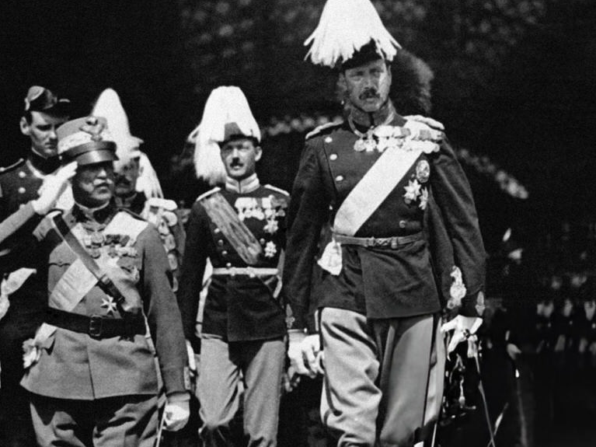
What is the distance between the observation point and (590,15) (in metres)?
11.3

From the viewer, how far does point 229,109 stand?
7483mm

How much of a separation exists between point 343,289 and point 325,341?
0.20m

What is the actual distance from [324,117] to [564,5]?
296cm

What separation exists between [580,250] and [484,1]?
191cm

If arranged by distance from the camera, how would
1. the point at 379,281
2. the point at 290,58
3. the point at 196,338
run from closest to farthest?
the point at 379,281 → the point at 196,338 → the point at 290,58

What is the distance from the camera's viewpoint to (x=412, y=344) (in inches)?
212

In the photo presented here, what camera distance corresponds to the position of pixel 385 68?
554 centimetres

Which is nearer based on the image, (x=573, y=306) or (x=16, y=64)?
(x=16, y=64)

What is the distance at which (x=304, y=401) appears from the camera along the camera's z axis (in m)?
9.12

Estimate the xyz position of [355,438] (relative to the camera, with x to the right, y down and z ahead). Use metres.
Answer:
(0.20, 0.75, 5.16)

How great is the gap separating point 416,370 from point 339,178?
2.48 feet

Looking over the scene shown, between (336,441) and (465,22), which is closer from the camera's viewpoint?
(336,441)

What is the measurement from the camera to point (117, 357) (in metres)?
5.32

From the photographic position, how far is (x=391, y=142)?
544cm

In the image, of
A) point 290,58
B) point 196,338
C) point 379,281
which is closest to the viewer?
point 379,281

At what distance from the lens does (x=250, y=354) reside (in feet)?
24.2

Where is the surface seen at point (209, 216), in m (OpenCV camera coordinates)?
(-0.44, -0.03, 7.39)

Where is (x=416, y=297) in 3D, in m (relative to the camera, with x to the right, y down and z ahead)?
(0.43, 0.27, 5.35)

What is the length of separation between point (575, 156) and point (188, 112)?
291 cm

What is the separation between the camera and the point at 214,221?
737cm

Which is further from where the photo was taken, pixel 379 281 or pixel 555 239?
pixel 555 239

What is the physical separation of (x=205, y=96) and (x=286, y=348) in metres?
2.62
